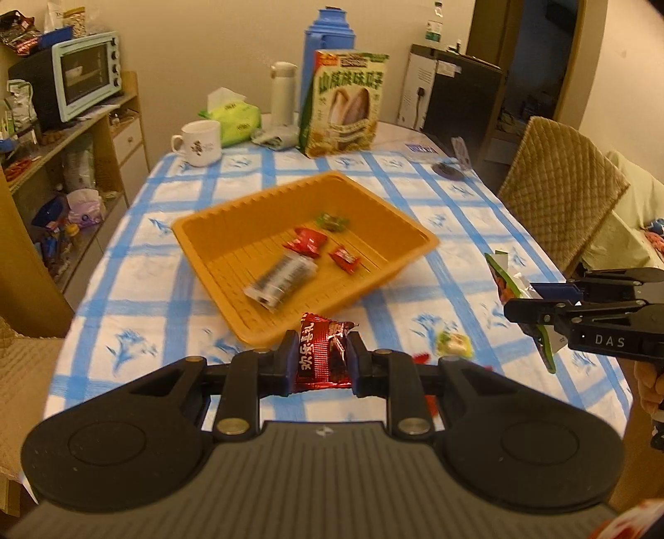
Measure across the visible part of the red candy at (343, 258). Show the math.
Actual size ≈ 3.6 cm
Edges: (334, 251), (356, 267)
Size in pixels = √((356 − 334)² + (267 − 251)²) = 27 px
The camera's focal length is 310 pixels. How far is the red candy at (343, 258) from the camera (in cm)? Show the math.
Distance = focal length × actual size / size in pixels = 310 × 3.6 / 27 = 41.3 cm
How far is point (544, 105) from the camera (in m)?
3.211
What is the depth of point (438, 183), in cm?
64.4
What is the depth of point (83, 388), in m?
0.236
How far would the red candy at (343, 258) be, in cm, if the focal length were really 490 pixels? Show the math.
Distance = focal length × actual size / size in pixels = 490 × 3.6 / 27 = 65.3 cm
